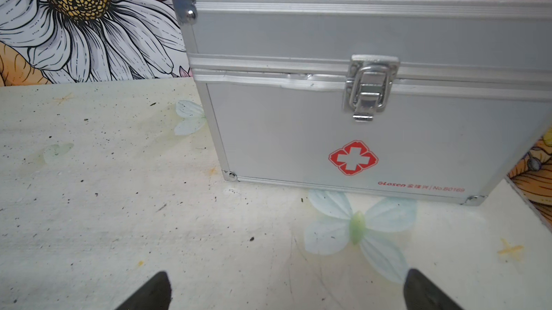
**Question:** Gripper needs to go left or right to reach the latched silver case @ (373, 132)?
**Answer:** With the gripper as reference, the latched silver case @ (373, 132) sits to the right.

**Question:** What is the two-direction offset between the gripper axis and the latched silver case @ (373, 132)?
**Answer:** The in-plane displacement from the gripper axis to the latched silver case @ (373, 132) amounts to 6.4 cm right and 2.0 cm up.

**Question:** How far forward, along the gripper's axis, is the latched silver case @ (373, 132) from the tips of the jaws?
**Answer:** The approach depth from the fingertips to the latched silver case @ (373, 132) is about 9.7 cm.

